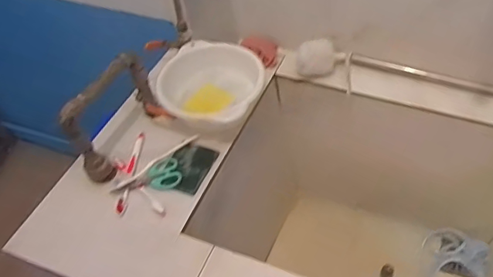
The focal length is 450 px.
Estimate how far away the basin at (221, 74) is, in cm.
88.6
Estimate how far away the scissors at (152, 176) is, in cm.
79.1
